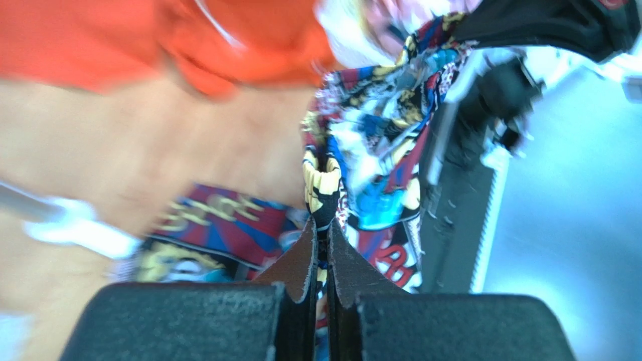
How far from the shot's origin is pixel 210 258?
17.13 inches

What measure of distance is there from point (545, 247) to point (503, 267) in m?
0.094

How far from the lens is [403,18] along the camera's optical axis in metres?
0.561

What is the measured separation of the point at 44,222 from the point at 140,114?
196mm

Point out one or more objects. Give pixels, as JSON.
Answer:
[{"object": "multicolour comic-print shorts", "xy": [376, 150]}]

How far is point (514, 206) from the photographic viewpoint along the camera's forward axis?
0.564m

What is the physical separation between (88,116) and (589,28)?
59.7 centimetres

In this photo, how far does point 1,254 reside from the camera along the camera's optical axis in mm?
415

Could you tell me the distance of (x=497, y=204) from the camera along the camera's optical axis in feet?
1.835

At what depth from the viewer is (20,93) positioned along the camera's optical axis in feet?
1.560

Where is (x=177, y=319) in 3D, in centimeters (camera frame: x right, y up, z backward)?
(-1.5, -1.3, -3.2)

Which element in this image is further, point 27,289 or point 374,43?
point 374,43

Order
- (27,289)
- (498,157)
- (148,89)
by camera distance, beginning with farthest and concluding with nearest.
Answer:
1. (498,157)
2. (148,89)
3. (27,289)

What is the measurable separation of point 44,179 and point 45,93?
0.138 metres

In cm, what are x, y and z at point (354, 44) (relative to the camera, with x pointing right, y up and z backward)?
(5.4, 25.8, -60.4)

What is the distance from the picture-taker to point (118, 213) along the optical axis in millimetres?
453

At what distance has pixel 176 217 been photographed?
0.463 metres

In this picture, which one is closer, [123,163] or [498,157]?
[123,163]
